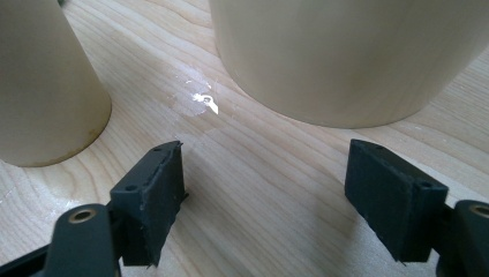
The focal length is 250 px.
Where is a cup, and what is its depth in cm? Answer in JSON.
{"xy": [345, 62], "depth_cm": 8.8}
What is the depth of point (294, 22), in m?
0.084
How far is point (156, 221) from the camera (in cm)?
6.6
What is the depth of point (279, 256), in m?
0.093
